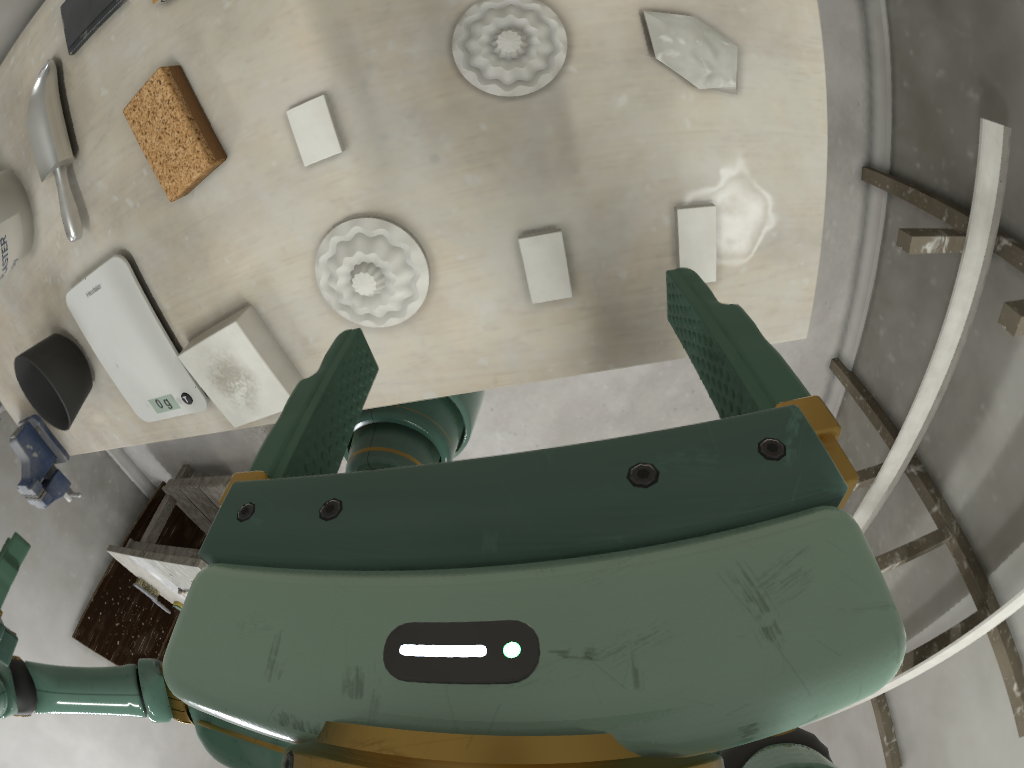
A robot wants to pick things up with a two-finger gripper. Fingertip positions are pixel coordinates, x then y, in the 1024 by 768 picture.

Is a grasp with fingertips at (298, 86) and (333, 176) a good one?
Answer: Yes

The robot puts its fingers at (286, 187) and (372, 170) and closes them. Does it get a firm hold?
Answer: No

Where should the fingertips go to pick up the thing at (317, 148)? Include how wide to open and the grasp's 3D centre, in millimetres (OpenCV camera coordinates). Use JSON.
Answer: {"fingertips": [[287, 142], [349, 116]], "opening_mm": 57, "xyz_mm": [-151, -198, 270]}

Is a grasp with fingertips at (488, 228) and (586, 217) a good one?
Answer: No

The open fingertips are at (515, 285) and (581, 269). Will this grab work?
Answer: Yes

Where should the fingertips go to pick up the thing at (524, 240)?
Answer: [[512, 270], [579, 259]]

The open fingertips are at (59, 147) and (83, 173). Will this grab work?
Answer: Yes

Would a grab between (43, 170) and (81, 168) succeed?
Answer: Yes

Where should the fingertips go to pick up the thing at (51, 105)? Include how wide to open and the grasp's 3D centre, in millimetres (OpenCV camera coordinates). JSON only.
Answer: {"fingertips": [[53, 185], [84, 154]], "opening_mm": 83, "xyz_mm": [-480, -230, 241]}

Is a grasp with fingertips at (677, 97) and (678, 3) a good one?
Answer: Yes

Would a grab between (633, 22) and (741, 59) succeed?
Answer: Yes

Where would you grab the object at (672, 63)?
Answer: [[692, 5], [694, 102]]

